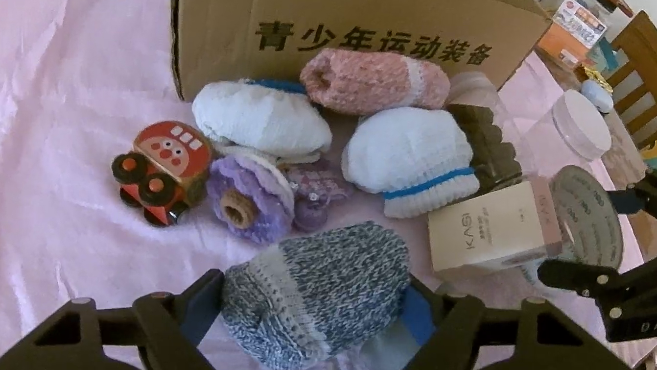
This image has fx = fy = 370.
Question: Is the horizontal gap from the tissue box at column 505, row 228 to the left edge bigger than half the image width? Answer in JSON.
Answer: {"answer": "yes"}

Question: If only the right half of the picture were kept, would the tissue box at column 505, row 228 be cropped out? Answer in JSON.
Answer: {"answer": "no"}

